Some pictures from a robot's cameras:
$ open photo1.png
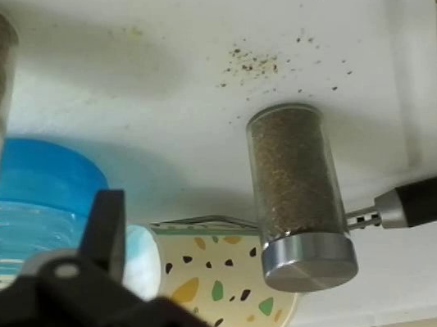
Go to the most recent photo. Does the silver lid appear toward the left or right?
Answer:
right
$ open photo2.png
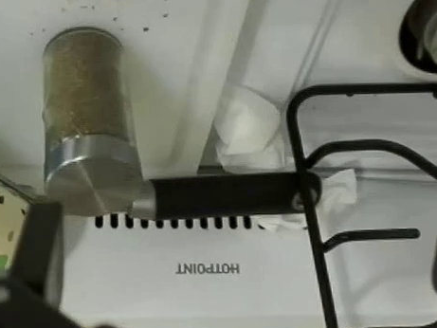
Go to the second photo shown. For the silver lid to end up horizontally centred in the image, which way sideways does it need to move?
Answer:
right
